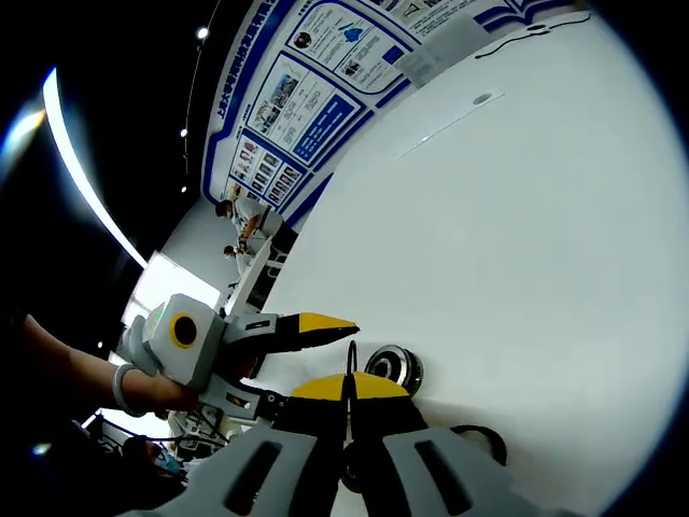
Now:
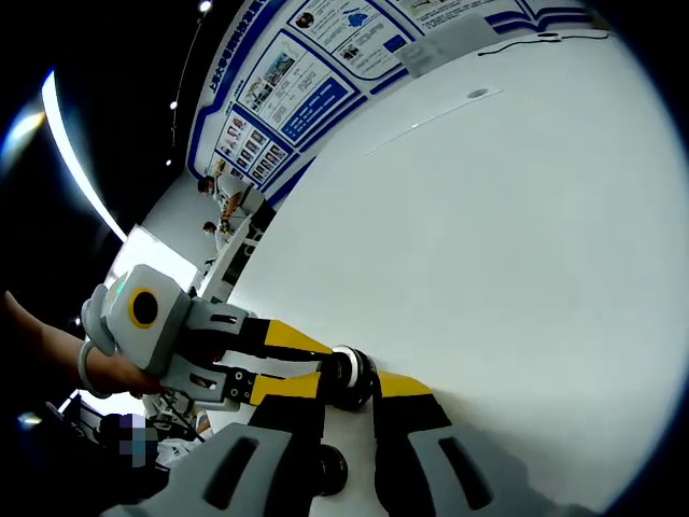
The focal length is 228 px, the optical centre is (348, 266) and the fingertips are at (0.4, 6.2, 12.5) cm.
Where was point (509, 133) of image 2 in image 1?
[515, 135]
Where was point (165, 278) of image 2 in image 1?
[200, 304]
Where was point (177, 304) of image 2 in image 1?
[213, 326]
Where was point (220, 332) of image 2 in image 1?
[256, 336]
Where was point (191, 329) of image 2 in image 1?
[228, 342]
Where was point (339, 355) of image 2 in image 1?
[388, 354]
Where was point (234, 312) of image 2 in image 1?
[266, 318]
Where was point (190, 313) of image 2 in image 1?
[225, 332]
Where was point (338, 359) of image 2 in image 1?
[387, 357]
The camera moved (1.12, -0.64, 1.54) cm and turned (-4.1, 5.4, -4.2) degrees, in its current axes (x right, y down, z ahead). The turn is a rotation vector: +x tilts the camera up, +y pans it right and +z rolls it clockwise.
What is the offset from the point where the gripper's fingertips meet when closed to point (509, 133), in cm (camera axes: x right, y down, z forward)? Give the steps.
In image 1: (515, 135)
Lens distortion: too large to triangulate
Estimated depth ≈ 15.7 cm
Right of the camera ≈ 16.2 cm
Down from the camera ≈ -13.4 cm
Offset = (right, down, depth) - fingertips = (16.2, -13.4, 15.7) - (0.4, 6.2, 12.5) = (15.8, -19.6, 3.2) cm
Would the fingertips close on that exact spot? no
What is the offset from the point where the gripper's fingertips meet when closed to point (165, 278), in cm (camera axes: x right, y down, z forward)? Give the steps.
In image 1: (200, 304)
Lens distortion: too large to triangulate
Estimated depth ≈ 13.3 cm
Right of the camera ≈ -14.1 cm
Down from the camera ≈ 0.9 cm
Offset = (right, down, depth) - fingertips = (-14.1, 0.9, 13.3) - (0.4, 6.2, 12.5) = (-14.5, -5.3, 0.8) cm
Would the fingertips close on that exact spot? no
